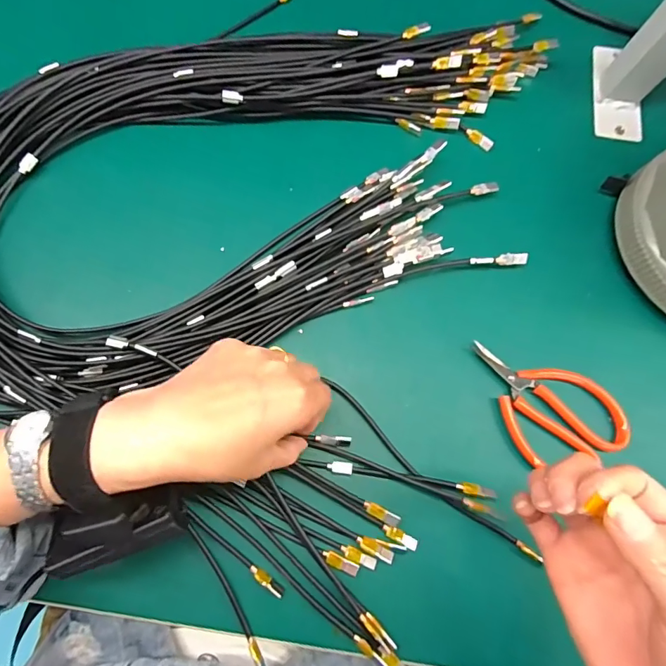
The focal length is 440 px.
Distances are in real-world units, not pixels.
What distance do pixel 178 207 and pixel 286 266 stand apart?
0.592 ft

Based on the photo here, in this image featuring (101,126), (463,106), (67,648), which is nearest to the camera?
(67,648)

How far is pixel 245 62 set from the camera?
0.36 m

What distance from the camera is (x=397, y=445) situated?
12.80 inches

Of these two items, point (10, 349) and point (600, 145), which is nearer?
point (10, 349)

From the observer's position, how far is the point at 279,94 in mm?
360

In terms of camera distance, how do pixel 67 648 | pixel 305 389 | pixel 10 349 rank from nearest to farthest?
pixel 305 389 → pixel 10 349 → pixel 67 648

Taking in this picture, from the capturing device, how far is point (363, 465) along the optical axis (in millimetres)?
313

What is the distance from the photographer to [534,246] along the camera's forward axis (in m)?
0.37

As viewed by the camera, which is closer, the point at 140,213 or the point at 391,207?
the point at 391,207

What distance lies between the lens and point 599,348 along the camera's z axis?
371 mm

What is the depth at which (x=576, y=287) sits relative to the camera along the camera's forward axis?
369 mm

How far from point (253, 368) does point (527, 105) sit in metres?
0.35

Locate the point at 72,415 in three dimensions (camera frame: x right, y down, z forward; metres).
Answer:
(-0.133, 0.042, 0.213)

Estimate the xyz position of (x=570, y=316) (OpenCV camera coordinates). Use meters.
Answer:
(0.179, -0.013, 0.369)

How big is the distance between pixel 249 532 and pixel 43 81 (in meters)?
0.39

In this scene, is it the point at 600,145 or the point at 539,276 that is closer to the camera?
the point at 539,276

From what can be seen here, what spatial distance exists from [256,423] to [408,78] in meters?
0.31

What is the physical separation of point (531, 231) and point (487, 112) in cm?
11.8

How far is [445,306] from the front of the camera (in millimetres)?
350

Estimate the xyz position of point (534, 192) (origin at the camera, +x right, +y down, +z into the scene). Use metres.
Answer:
(0.163, -0.117, 0.387)

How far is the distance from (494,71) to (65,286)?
0.41m

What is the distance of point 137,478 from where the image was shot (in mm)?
208
